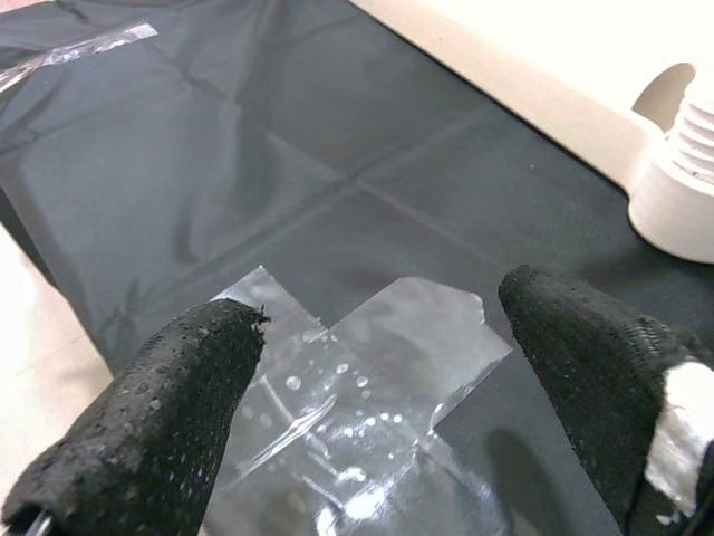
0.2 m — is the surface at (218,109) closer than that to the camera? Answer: No
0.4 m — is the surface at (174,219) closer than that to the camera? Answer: Yes
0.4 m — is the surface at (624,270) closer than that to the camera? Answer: Yes
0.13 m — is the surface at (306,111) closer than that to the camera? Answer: No
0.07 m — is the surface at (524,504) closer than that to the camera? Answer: No
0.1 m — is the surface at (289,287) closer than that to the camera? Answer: No
